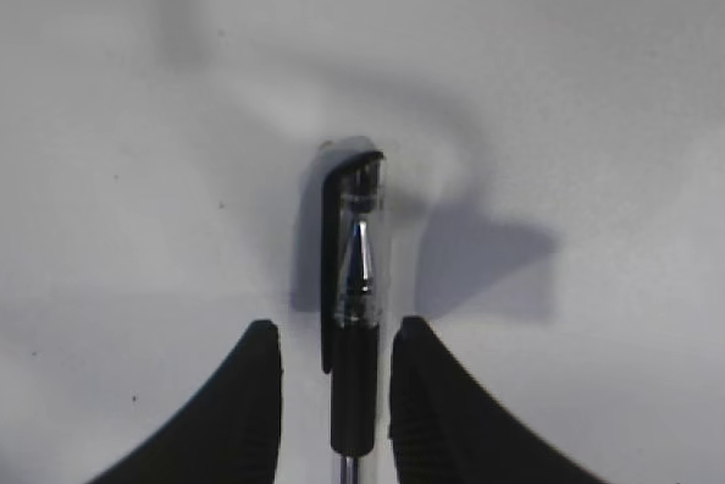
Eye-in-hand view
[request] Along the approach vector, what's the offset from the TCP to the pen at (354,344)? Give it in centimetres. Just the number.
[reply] 0.7
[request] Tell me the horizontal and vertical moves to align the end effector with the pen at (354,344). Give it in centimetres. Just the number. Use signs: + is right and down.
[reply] (0.5, 0.7)
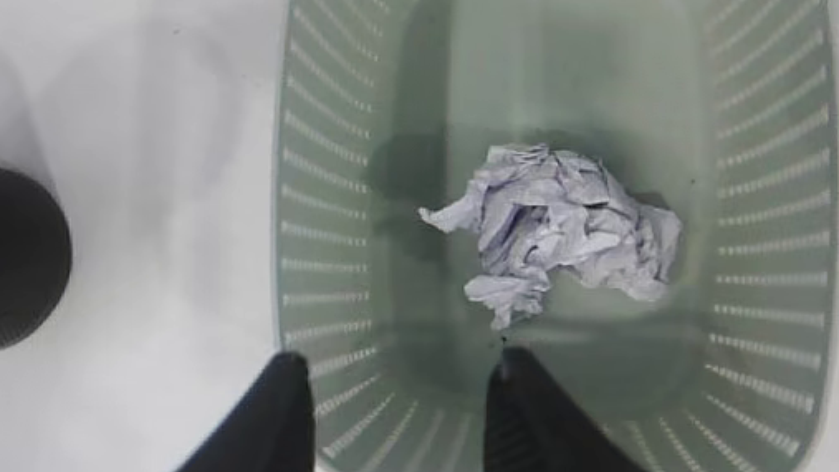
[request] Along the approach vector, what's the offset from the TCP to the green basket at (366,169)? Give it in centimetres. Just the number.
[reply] 19.7
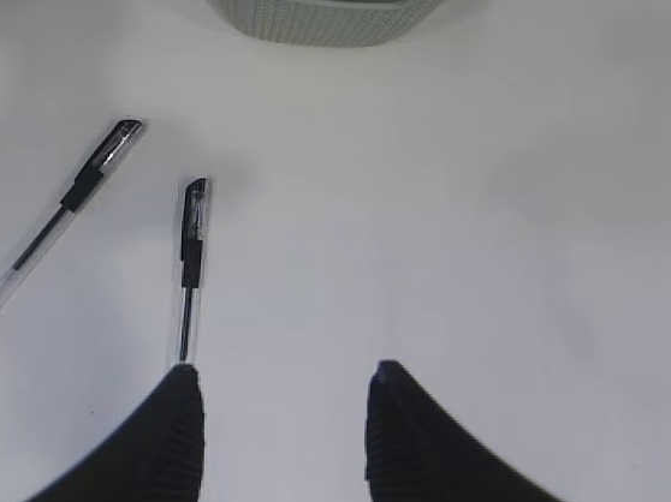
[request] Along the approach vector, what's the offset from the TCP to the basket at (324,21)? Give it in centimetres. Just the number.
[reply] 25.7
